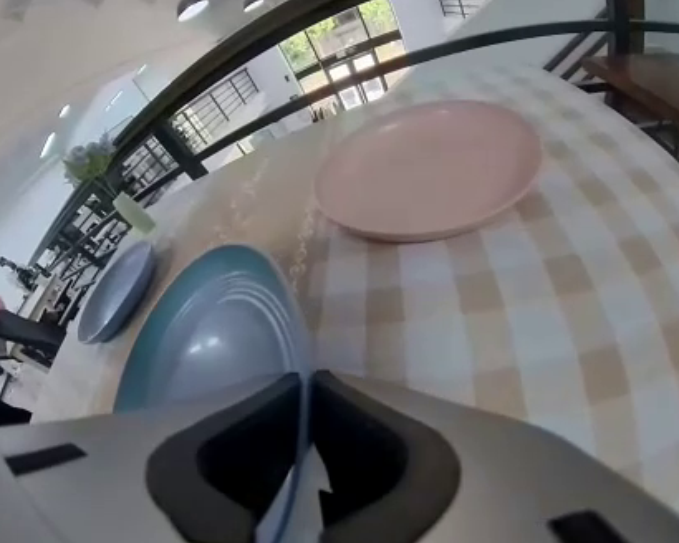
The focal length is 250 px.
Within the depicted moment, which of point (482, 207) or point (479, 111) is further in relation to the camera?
point (479, 111)

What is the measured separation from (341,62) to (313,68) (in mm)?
873

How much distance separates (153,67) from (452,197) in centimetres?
630.3

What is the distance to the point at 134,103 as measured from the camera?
3.599m

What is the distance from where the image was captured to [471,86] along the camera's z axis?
356 millimetres

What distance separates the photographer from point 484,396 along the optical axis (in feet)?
0.444

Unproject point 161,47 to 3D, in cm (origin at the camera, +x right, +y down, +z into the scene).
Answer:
(-336.4, -438.2, 302.5)

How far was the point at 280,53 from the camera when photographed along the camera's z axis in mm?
5567

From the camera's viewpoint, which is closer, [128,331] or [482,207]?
[482,207]

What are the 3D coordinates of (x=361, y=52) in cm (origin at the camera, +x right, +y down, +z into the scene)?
(83.4, -636.0, 581.1)

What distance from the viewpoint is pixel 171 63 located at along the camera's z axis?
344.6cm

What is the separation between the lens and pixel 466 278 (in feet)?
0.600

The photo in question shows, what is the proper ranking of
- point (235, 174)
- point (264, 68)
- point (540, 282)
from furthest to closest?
point (264, 68), point (235, 174), point (540, 282)

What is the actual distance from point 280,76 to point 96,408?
8544mm

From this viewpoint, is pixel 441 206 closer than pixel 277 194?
Yes

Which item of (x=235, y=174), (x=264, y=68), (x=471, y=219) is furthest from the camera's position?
(x=264, y=68)

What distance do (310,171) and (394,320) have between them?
0.288 metres

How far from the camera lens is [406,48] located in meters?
5.489

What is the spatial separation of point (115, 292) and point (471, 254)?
0.644 metres

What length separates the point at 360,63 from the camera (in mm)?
6120

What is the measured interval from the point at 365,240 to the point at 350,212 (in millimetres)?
37

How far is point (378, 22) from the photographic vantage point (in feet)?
16.610

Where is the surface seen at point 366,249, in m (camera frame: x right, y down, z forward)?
(0.026, -0.021, 0.239)
